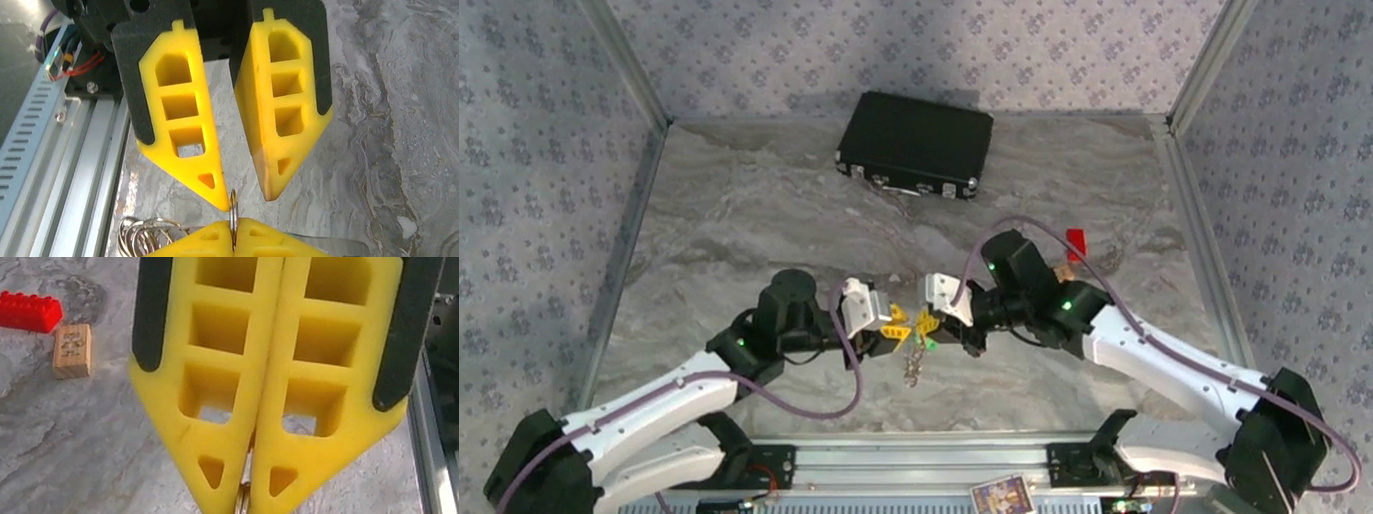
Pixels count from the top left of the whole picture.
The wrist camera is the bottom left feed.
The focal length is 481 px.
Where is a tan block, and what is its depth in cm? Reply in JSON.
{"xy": [73, 348], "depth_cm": 42.0}
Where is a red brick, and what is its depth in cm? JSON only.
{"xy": [25, 309], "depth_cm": 45.7}
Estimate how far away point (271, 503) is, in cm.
9.0
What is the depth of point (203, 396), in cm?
10.3
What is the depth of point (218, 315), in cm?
8.9
